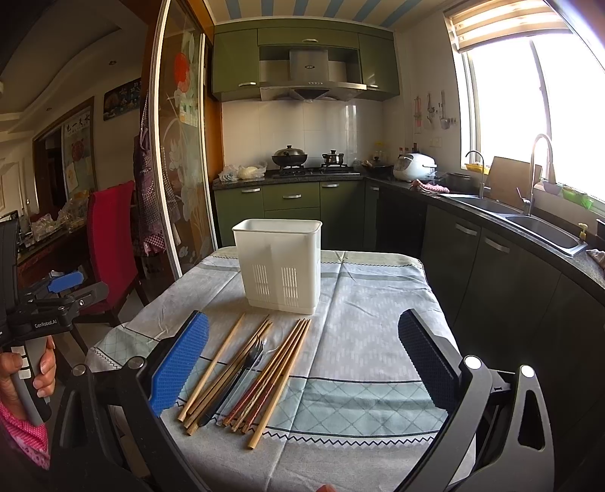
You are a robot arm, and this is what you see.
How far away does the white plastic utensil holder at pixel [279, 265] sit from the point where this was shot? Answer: Approximately 37.5 cm.
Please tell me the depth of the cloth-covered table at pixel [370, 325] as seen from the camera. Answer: Approximately 36.8 cm.
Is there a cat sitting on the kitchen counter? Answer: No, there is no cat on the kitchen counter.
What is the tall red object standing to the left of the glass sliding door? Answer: It is a chair with a red cover.
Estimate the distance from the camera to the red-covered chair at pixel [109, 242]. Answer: Approximately 85.4 cm.
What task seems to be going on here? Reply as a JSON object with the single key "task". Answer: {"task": "putting the chopsticks and other utensils into the white holder"}
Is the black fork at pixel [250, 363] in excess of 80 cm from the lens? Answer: No.
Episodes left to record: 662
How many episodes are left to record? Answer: 662 episodes
